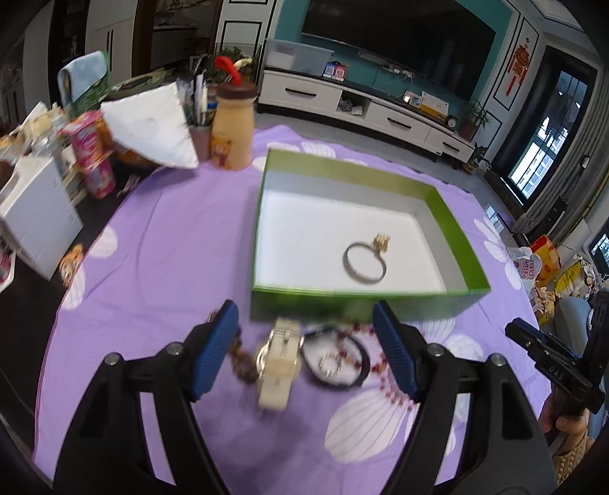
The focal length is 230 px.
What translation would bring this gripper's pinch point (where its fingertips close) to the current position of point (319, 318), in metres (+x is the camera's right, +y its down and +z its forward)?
(0.014, 0.037, 0.079)

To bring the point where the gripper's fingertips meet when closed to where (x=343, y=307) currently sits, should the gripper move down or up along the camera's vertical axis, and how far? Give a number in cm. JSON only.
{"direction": "down", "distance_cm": 2.1}

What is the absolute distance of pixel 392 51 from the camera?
1361mm

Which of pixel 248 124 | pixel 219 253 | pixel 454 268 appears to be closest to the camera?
pixel 219 253

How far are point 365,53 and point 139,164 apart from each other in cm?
201.0

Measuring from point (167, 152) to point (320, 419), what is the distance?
37.7 centimetres

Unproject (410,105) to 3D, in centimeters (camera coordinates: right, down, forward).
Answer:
(95.3, -122.2, 167.5)

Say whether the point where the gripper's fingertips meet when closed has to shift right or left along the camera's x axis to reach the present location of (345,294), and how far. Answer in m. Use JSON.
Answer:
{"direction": "right", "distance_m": 0.032}

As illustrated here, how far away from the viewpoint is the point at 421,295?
7.39 inches

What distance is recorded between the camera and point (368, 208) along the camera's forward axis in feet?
1.22

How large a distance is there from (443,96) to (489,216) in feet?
3.98

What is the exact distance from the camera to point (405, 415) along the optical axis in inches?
6.87

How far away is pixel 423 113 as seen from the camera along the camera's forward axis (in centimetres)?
161.8

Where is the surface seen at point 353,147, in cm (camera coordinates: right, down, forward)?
(36.1, -68.6, 158.6)

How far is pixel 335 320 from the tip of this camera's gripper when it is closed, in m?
0.10

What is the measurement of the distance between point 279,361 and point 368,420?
0.396 ft

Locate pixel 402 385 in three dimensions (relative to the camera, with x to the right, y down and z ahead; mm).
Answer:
(37, 54, 70)

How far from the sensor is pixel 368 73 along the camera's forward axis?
1.59 m

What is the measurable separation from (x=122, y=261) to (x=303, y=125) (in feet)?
5.62

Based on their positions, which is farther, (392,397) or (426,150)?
(426,150)

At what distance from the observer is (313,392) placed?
18.1 cm

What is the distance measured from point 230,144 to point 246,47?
183.7 centimetres

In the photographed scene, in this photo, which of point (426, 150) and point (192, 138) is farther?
point (426, 150)

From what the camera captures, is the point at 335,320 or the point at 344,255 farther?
the point at 344,255

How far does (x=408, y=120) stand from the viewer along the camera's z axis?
5.298 ft

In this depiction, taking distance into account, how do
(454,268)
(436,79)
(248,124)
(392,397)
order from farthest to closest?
(436,79) > (248,124) > (454,268) > (392,397)

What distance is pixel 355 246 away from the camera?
30.8 cm
